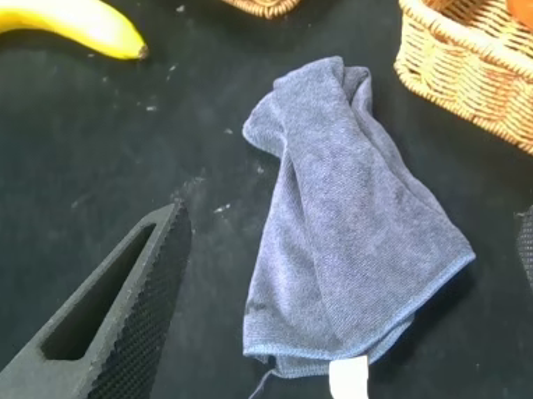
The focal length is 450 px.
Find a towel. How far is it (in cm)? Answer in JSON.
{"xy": [345, 232], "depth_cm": 25.2}
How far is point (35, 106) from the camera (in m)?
0.347
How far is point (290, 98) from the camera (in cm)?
27.4
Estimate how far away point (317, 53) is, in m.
0.329
